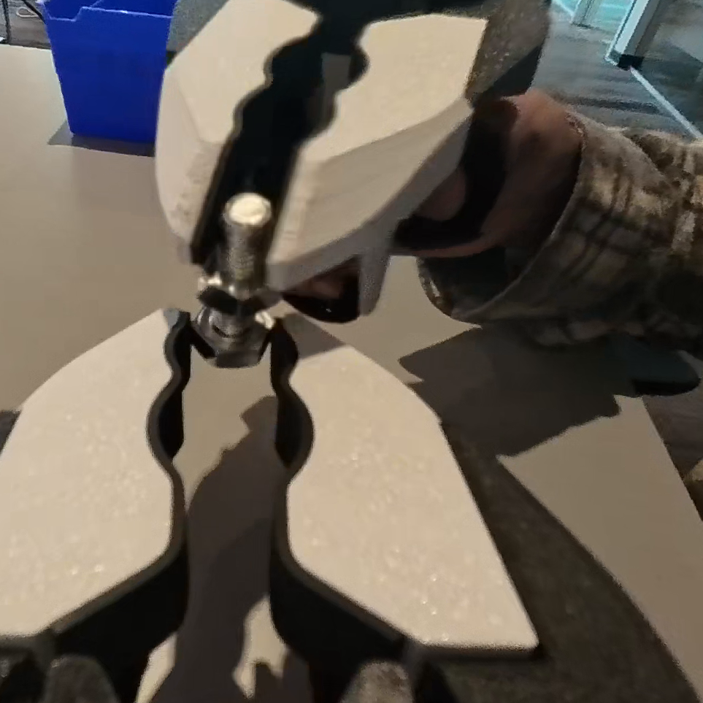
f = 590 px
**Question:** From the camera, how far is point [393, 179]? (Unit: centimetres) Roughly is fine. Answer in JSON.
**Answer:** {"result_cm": 11}

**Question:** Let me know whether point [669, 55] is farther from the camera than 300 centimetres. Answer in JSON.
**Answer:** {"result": true}

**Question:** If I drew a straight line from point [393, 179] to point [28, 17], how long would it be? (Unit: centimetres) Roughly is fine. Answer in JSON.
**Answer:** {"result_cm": 411}

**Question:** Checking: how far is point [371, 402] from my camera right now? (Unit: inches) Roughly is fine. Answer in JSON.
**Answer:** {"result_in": 4}

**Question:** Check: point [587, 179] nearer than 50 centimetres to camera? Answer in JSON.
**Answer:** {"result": true}

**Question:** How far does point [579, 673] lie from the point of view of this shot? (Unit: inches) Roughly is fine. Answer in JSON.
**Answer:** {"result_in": 3}

